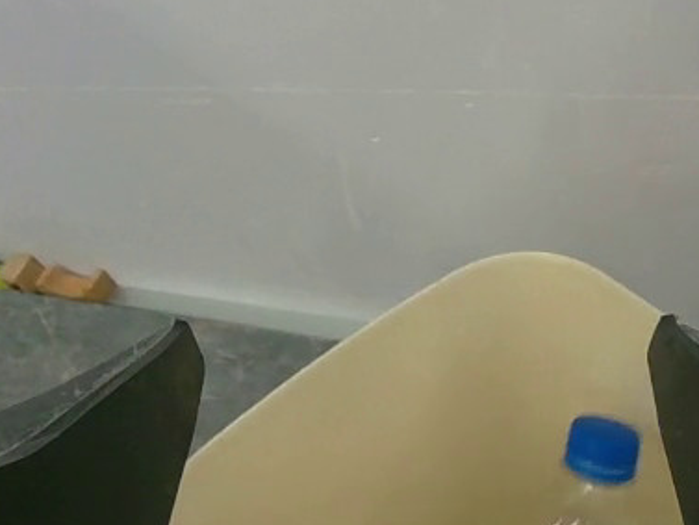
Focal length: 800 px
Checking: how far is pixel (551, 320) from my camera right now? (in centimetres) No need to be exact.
around 33 cm
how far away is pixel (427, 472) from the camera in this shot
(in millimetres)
around 371 mm
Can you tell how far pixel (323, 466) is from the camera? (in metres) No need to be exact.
around 0.34 m
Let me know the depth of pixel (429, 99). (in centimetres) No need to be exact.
around 46 cm
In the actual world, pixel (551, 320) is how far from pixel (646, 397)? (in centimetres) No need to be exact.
around 5 cm
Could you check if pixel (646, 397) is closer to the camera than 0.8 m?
yes
